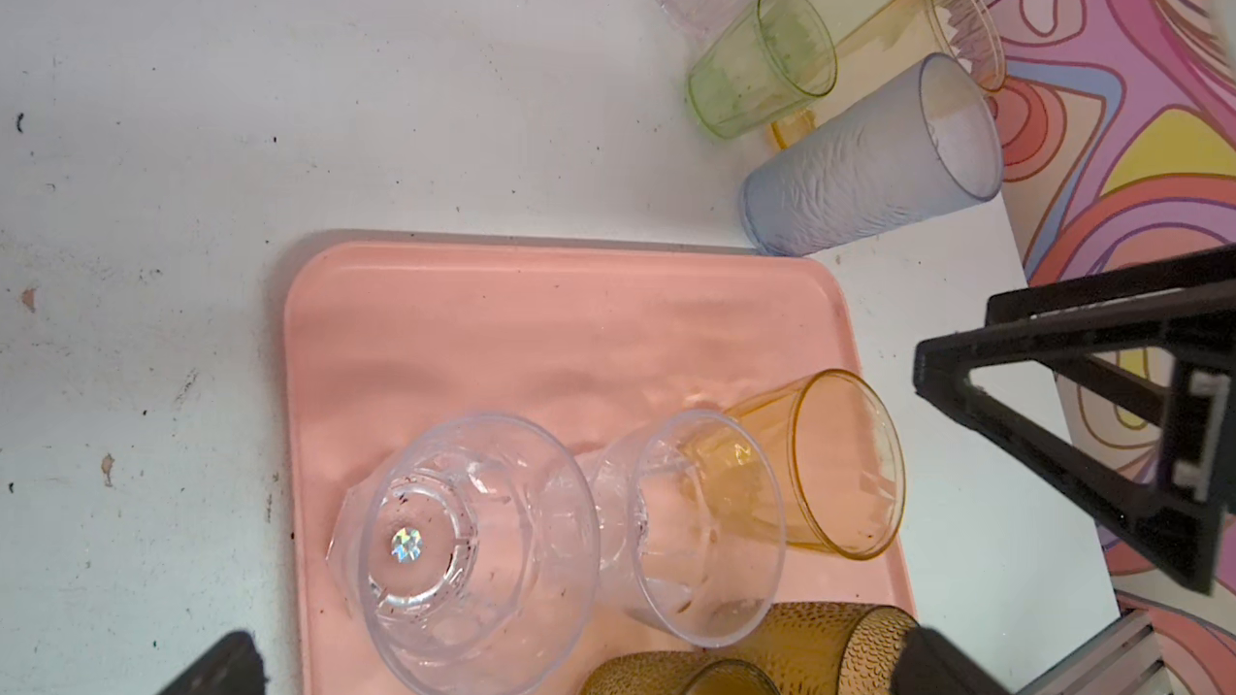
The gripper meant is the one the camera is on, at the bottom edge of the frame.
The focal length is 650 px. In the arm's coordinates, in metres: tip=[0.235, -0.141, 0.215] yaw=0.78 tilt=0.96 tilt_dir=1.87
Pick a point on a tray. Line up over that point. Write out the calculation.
Tray: at (576, 338)
Going straight down, the gripper lands at: (292, 596)
Error right in the image ≈ 0.127 m
Error up in the image ≈ 0.116 m
Image right, in the arm's axes = (cos(yaw), sin(yaw)) = (cos(0.78), sin(0.78)) = (0.711, 0.703)
Image up, in the arm's axes = (-sin(yaw), cos(yaw)) = (-0.703, 0.711)
Move = error right * image right + error up * image up = 0.127 * (0.711, 0.703) + 0.116 * (-0.703, 0.711) = (0.009, 0.172) m
New position = tip + move = (0.235, -0.141) + (0.009, 0.172) = (0.244, 0.031) m
Length of the move = sqrt(0.009^2 + 0.172^2) = 0.172 m
Lined up to begin with (within 0.02 m)? 0.172 >= 0.02, so no
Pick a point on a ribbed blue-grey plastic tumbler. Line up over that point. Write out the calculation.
Ribbed blue-grey plastic tumbler: at (899, 159)
Going straight down, the gripper lands at: (292, 596)
Error right in the image ≈ 0.259 m
Error up in the image ≈ 0.202 m
Image right, in the arm's axes = (cos(yaw), sin(yaw)) = (cos(0.78), sin(0.78)) = (0.711, 0.703)
Image up, in the arm's axes = (-sin(yaw), cos(yaw)) = (-0.703, 0.711)
Move = error right * image right + error up * image up = 0.259 * (0.711, 0.703) + 0.202 * (-0.703, 0.711) = (0.042, 0.326) m
New position = tip + move = (0.235, -0.141) + (0.042, 0.326) = (0.277, 0.185) m
Length of the move = sqrt(0.042^2 + 0.326^2) = 0.329 m
Lined up to begin with (within 0.02 m)? 0.329 >= 0.02, so no
